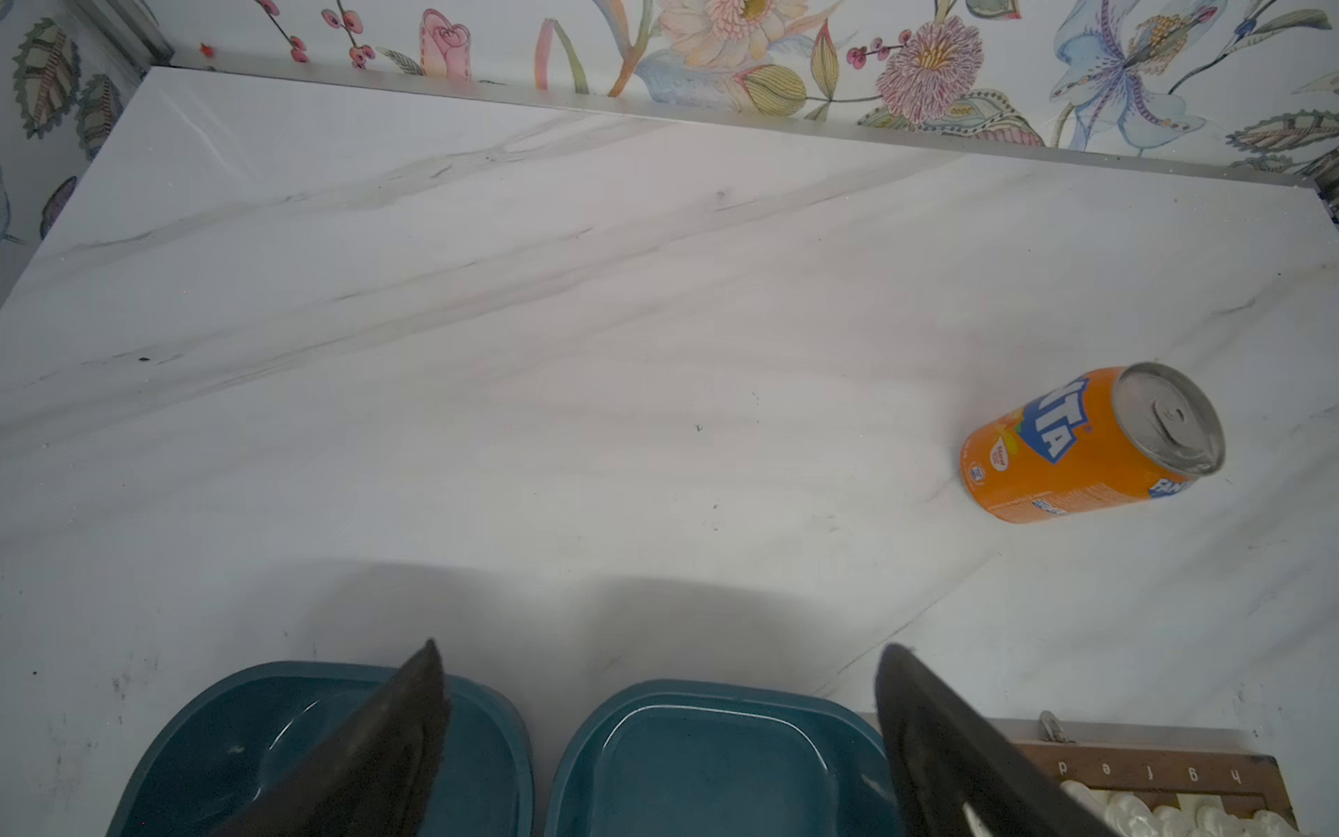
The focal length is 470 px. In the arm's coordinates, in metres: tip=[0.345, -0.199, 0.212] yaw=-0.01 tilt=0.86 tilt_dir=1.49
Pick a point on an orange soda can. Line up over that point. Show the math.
Orange soda can: pixel (1118, 440)
Going straight down, the gripper lands at: (631, 638)
Error right in the image: about 0.230 m
Error up in the image: about 0.080 m
Image right, in the arm's axes = (cos(yaw), sin(yaw)) = (cos(-0.01), sin(-0.01)) = (1.000, -0.010)
Image up, in the arm's axes = (-sin(yaw), cos(yaw)) = (0.010, 1.000)
Move = error right * image right + error up * image up = 0.230 * (1.000, -0.010) + 0.080 * (0.010, 1.000) = (0.231, 0.078) m
Goal = tip + move = (0.345, -0.199) + (0.231, 0.078) = (0.576, -0.121) m
Length of the move = sqrt(0.231^2 + 0.078^2) = 0.244 m
Lined up before the move (within 0.02 m)? 0.244 >= 0.02, so no
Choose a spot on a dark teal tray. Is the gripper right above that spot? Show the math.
Dark teal tray: pixel (262, 716)
Going straight down, the gripper lands at: (631, 638)
Error right in the image: about -0.188 m
Error up in the image: about -0.032 m
Image right, in the arm's axes = (cos(yaw), sin(yaw)) = (cos(-0.01), sin(-0.01)) = (1.000, -0.010)
Image up, in the arm's axes = (-sin(yaw), cos(yaw)) = (0.010, 1.000)
Move = error right * image right + error up * image up = -0.188 * (1.000, -0.010) + (-0.032) * (0.010, 1.000) = (-0.188, -0.030) m
Goal = tip + move = (0.345, -0.199) + (-0.188, -0.030) = (0.157, -0.229) m
Length of the move = sqrt((-0.188)^2 + (-0.030)^2) = 0.190 m
Lined up (within 0.02 m)? 0.190 >= 0.02, so no
